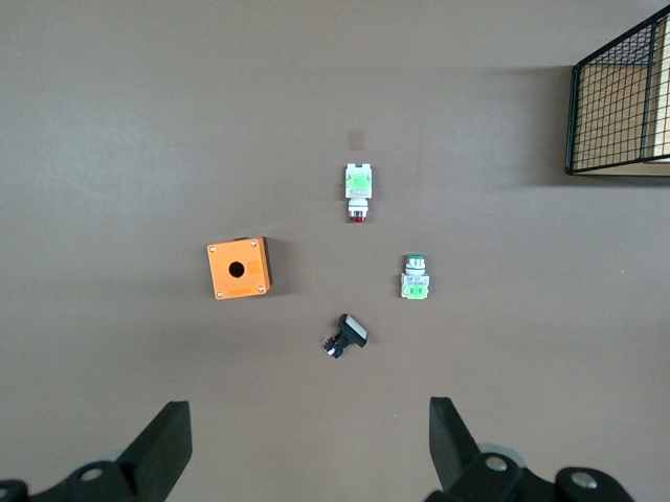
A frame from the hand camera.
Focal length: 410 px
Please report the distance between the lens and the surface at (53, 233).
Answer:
61.1cm
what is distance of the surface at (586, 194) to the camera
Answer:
60.6cm
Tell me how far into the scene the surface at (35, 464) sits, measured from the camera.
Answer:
65.8cm
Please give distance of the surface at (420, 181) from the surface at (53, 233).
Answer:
56.0cm
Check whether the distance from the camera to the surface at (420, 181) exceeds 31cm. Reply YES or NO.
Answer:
YES
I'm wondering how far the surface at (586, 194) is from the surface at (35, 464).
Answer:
97.3cm
